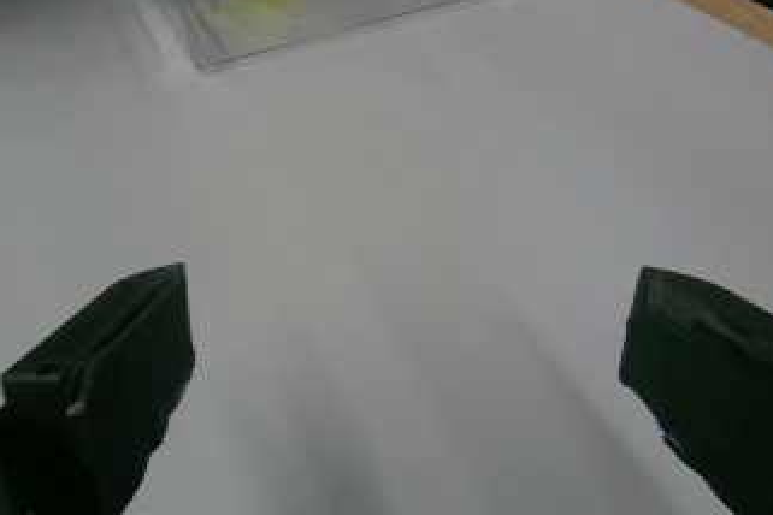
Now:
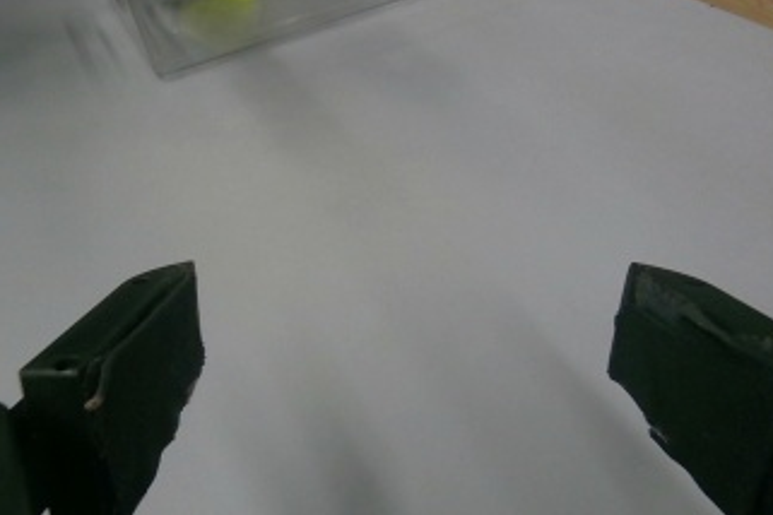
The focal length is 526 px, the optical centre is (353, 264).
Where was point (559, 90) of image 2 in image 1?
[593, 112]
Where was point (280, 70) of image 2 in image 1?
[318, 71]
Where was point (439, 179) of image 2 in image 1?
[473, 194]
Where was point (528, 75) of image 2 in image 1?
[563, 94]
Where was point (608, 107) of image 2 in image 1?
[640, 132]
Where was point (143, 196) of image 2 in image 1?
[183, 189]
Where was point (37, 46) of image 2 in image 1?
[76, 27]
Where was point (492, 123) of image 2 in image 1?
[526, 141]
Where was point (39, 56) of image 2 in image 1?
[78, 38]
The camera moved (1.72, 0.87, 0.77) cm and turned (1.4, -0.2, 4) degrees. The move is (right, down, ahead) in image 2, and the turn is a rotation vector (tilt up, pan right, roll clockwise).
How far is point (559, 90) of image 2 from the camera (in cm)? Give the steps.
In image 1: (593, 112)
Lens distortion: small
Corrected for the turn = (593, 112) rotated by (-1.4, 0.2, -4) degrees = (583, 109)
Disparity in x = 583 - 559 = 24 px
Pixels from centre = 583 - 353 = 230 px
Depth = (focal length * move right - pixels from centre * move ahead) / disparity = (526 * 1.72 - 230 * 0.77) / 24 = (904.72 - 177.1) / 24 = 727.62 / 24 = 30.3 cm
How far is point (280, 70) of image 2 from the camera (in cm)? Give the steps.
In image 1: (318, 71)
Lens distortion: small
Corrected for the turn = (318, 71) rotated by (-1.4, 0.2, -4) degrees = (307, 88)
Disparity in x = 307 - 280 = 27 px
Pixels from centre = 307 - 353 = -46 px
Depth = (focal length * move right - pixels from centre * move ahead) / disparity = (526 * 1.72 - (-46) * 0.77) / 27 = (904.72 - (-35.42)) / 27 = 940.14 / 27 = 34.8 cm
